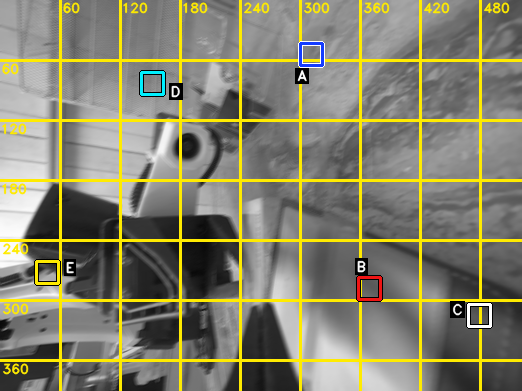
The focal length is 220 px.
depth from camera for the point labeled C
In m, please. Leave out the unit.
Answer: 0.072
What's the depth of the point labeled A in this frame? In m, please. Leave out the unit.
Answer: 0.190
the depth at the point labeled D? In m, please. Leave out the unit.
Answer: 0.556
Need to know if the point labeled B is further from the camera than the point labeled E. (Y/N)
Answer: N.
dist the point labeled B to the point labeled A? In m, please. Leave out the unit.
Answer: 0.178
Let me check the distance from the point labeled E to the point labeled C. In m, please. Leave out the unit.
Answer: 0.393
